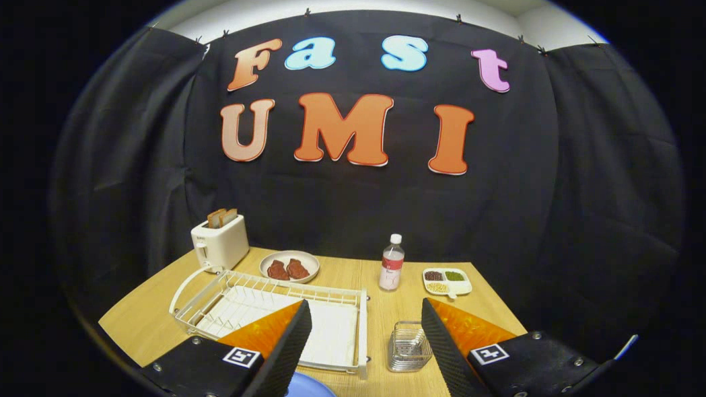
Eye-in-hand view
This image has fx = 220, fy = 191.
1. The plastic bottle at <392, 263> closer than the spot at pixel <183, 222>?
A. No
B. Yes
B
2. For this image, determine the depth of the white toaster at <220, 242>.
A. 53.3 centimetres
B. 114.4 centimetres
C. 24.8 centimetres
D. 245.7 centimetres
A
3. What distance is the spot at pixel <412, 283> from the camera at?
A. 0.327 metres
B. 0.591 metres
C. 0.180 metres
B
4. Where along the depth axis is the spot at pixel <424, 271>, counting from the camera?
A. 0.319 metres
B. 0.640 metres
B
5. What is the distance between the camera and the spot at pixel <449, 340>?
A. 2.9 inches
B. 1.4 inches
A
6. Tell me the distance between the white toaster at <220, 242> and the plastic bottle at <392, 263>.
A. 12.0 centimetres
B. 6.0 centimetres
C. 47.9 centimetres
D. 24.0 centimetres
C
